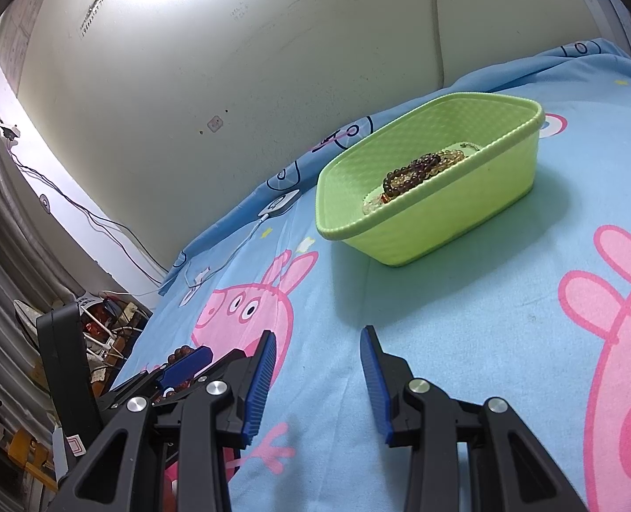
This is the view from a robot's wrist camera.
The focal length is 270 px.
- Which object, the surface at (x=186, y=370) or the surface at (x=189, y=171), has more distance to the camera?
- Checking the surface at (x=186, y=370) against the surface at (x=189, y=171), the farther from the camera turns out to be the surface at (x=189, y=171).
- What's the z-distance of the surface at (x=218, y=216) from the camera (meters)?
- The estimated depth of the surface at (x=218, y=216) from the camera is 0.607 m.
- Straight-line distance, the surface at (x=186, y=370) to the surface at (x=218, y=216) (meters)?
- Going straight from the surface at (x=186, y=370) to the surface at (x=218, y=216) covers 0.469 m.
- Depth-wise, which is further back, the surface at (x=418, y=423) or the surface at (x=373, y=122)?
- In terms of distance to the camera, between the surface at (x=418, y=423) and the surface at (x=373, y=122) the larger belongs to the surface at (x=373, y=122).
